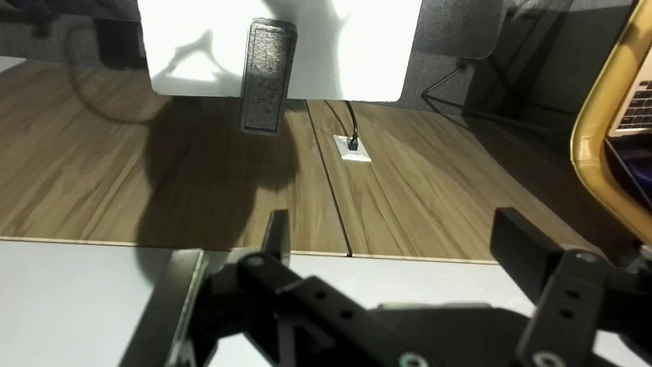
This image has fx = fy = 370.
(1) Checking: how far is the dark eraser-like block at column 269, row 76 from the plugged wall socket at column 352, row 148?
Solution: The Euclidean distance from the dark eraser-like block at column 269, row 76 to the plugged wall socket at column 352, row 148 measures 60.8 cm.
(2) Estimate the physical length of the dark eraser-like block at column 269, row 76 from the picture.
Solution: The object referred to as the dark eraser-like block at column 269, row 76 is roughly 12.6 cm long.
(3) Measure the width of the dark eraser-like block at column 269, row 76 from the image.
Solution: A grasp on the dark eraser-like block at column 269, row 76 requires a jaw opening of about 5.1 cm.
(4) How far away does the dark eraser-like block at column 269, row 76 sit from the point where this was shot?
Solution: The dark eraser-like block at column 269, row 76 has a depth from the camera of 42.0 cm.
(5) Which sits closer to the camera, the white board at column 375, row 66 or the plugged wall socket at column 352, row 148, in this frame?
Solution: The nearer to the camera, of the white board at column 375, row 66 and the plugged wall socket at column 352, row 148, is the white board.
